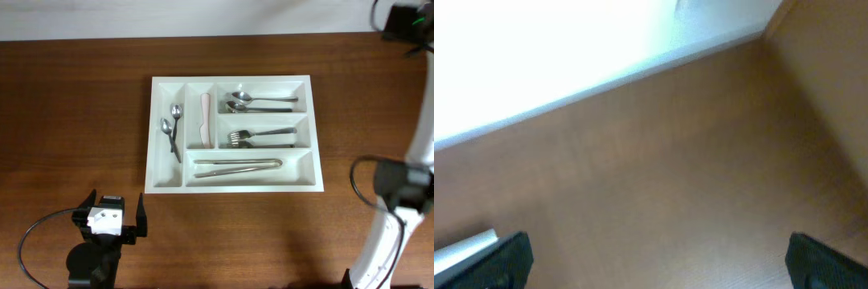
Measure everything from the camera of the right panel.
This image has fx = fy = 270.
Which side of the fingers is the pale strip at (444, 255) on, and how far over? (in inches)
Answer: left 10.7 inches
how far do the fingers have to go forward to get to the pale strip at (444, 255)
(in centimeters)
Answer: 17.7 centimeters
